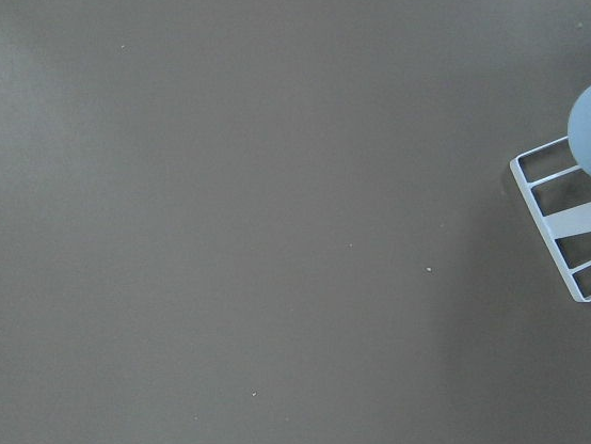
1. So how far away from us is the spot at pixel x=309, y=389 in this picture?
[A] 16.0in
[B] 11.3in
A
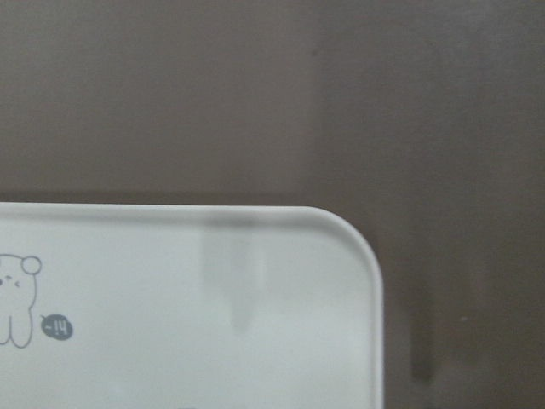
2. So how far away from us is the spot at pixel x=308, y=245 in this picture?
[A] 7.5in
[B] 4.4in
A
